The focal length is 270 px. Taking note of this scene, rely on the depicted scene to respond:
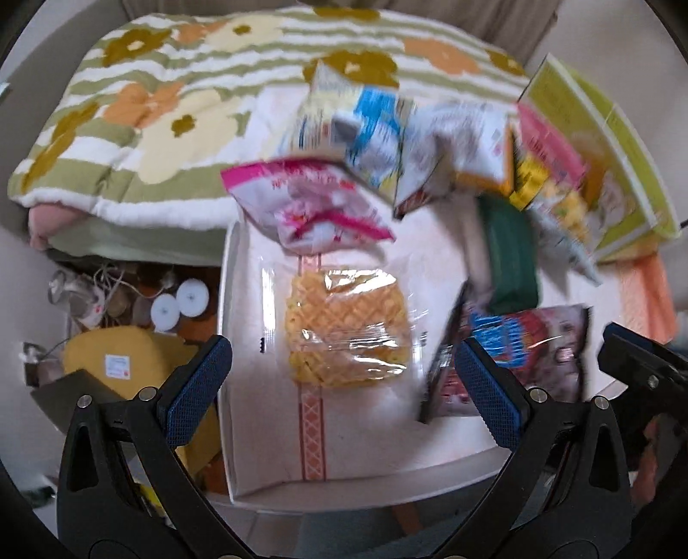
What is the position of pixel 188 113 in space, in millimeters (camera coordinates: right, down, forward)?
(-354, -343, 456)

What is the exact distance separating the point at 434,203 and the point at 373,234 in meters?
0.09

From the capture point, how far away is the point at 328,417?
0.553 ft

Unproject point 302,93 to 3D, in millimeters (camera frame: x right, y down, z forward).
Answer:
(-50, -206, 272)

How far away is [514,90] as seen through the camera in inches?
26.38

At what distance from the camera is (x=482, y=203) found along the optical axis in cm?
19.1

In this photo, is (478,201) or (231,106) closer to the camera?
(478,201)

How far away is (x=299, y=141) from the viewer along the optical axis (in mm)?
189

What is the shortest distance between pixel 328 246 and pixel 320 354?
0.264ft

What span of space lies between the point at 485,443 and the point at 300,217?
0.786 feet

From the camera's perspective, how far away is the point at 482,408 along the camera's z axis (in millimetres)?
75

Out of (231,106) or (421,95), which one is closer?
(231,106)

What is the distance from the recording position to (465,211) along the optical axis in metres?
0.21

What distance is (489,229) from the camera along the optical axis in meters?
0.18

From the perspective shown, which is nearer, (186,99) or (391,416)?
(391,416)

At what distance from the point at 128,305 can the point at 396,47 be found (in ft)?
4.24

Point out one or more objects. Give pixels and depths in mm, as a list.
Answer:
- pale pink-clothed table [357,439]: 164 mm
- blue-and-white bag [370,125]: 179 mm
- striped flower-patterned quilt [171,103]: 474 mm
- pink-and-white crinkled snack bag [309,202]: 175 mm

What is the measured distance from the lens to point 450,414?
0.15 meters
